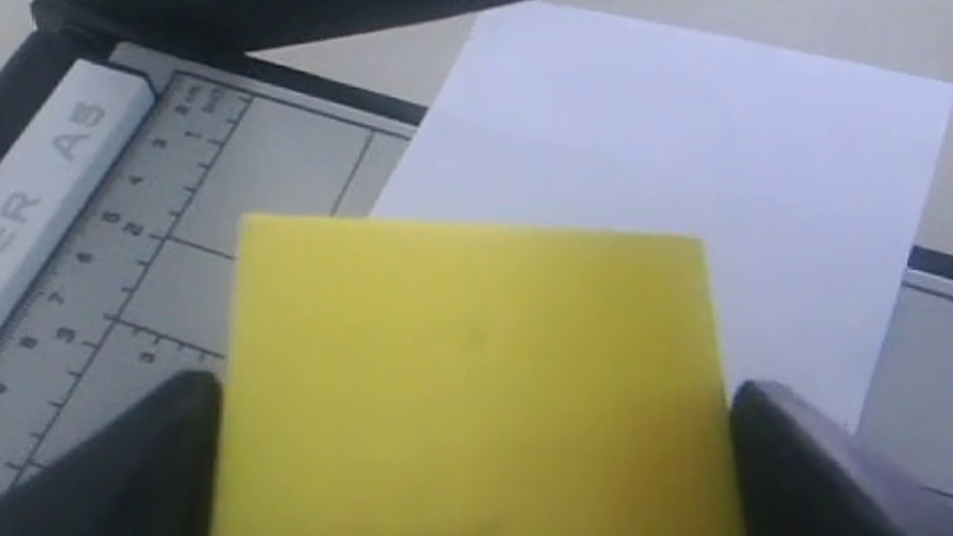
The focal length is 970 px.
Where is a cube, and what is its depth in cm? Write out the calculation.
Location: (473, 390)
Opposite edges: (217, 479), (733, 479)
Size in the image = 733 - 217 = 516 px
True size ≈ 5.6 cm
Distance from the camera = focal length × true size / size in the image = 970 × 5.6 / 516 = 10.5 cm
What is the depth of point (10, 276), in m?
0.194
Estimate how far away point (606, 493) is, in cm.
10.5
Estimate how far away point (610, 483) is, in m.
0.105
